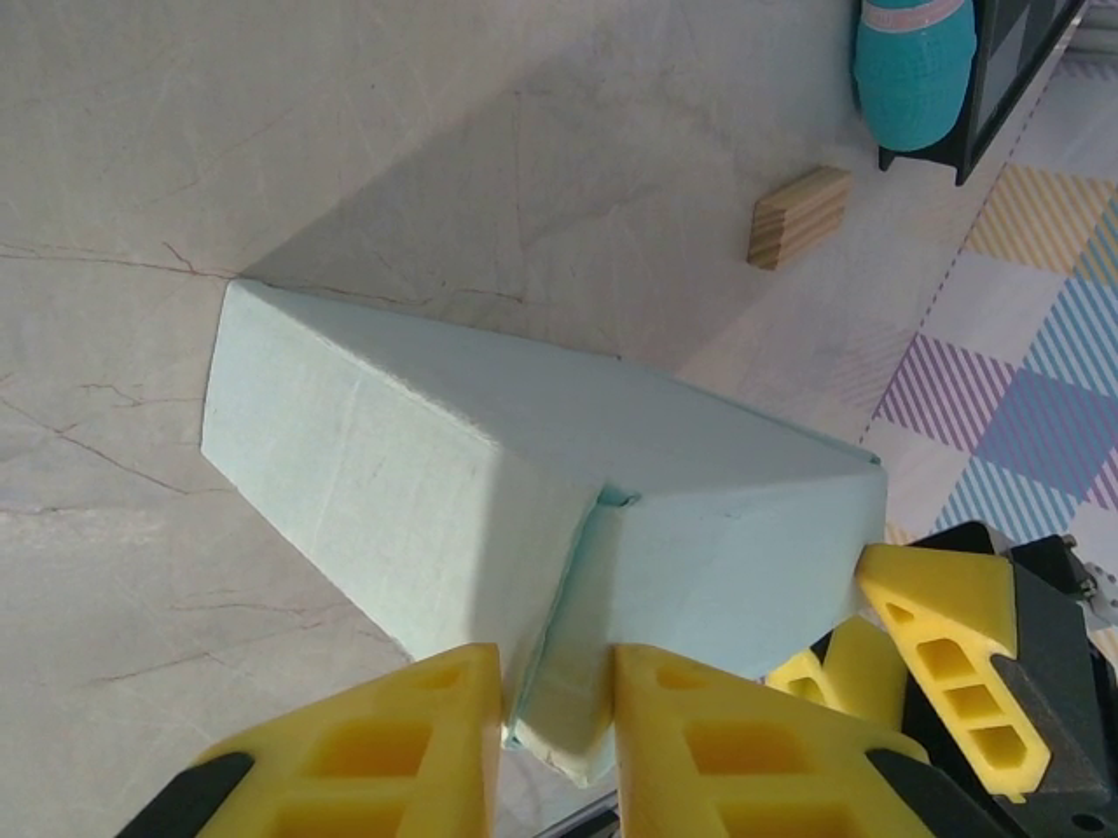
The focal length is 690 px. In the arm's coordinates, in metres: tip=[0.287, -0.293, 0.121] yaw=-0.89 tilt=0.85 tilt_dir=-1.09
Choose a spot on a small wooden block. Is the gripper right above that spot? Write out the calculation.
Small wooden block: pixel (797, 217)
Going straight down, the gripper lands at: (491, 632)
Offset right in the image ≈ 0.243 m
Offset up in the image ≈ -0.013 m (measured in the arm's xy plane; from this camera angle, the point appears above the landing spot)
Image right, in the arm's axes = (cos(yaw), sin(yaw)) = (cos(-0.89), sin(-0.89)) = (0.629, -0.777)
Image up, in the arm's axes = (-sin(yaw), cos(yaw)) = (0.777, 0.629)
Move = offset right * image right + offset up * image up = 0.243 * (0.629, -0.777) + (-0.013) * (0.777, 0.629) = (0.143, -0.197) m
Goal = tip + move = (0.287, -0.293) + (0.143, -0.197) = (0.430, -0.490) m
Distance to move = sqrt(0.143^2 + (-0.197)^2) = 0.243 m
Lined up (within 0.02 m)? 0.243 >= 0.02, so no
